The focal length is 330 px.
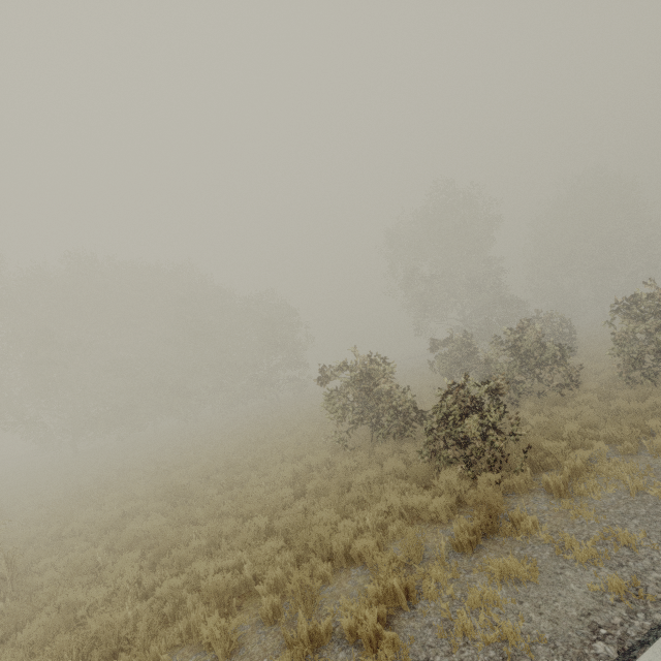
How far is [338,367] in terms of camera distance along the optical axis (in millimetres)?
11969

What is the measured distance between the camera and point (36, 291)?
2667cm

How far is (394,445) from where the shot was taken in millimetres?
11391

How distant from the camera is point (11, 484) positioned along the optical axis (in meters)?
21.2

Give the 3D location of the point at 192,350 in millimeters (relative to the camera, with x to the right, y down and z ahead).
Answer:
(-13083, 1911, 31359)

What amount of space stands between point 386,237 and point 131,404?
29337 mm

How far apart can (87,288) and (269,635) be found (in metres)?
32.5

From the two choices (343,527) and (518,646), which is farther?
(343,527)

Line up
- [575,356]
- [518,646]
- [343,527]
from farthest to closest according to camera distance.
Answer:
[575,356]
[343,527]
[518,646]

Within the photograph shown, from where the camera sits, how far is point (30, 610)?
243 inches

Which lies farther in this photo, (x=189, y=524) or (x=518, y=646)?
(x=189, y=524)

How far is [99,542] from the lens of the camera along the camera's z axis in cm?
900

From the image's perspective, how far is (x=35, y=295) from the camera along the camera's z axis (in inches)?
1061

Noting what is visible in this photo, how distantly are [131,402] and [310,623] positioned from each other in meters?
30.4

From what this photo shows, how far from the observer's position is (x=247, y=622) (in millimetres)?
5191

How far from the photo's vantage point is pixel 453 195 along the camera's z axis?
3406 centimetres

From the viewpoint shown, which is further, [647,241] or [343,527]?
[647,241]

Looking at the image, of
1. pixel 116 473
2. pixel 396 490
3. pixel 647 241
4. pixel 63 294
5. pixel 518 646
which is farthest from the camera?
pixel 647 241

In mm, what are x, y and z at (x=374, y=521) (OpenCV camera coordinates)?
(950, 4126, 7156)

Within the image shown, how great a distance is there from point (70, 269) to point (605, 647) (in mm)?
34215
